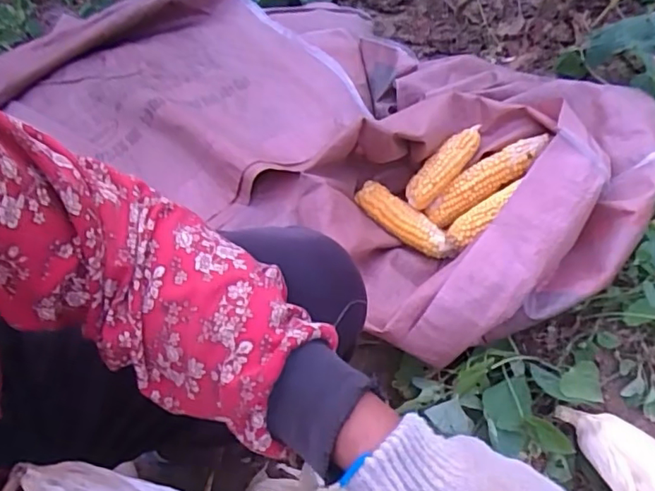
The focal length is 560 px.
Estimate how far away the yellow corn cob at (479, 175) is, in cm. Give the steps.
Opposite edges: (427, 217), (548, 135)
Actual size: about 19.9 cm
Size in the image = sqrt((548 - 427)^2 + (217 - 135)^2) = 146 px
Distance from the camera = focal length * actual size / size in the image = 560 * 19.9 / 146 = 76.3 cm
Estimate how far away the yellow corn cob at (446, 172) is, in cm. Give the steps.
Opposite edges: (480, 125), (407, 202)
Actual size: about 14.7 cm
Size in the image = sqrt((480 - 407)^2 + (202 - 125)^2) = 106 px
Distance from the camera = focal length * actual size / size in the image = 560 * 14.7 / 106 = 77.7 cm
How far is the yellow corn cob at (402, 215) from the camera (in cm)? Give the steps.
Opposite edges: (359, 189), (449, 254)
Actual size: about 15.1 cm
Size in the image = sqrt((449 - 359)^2 + (254 - 189)^2) = 111 px
Distance from the camera = focal length * actual size / size in the image = 560 * 15.1 / 111 = 76.2 cm
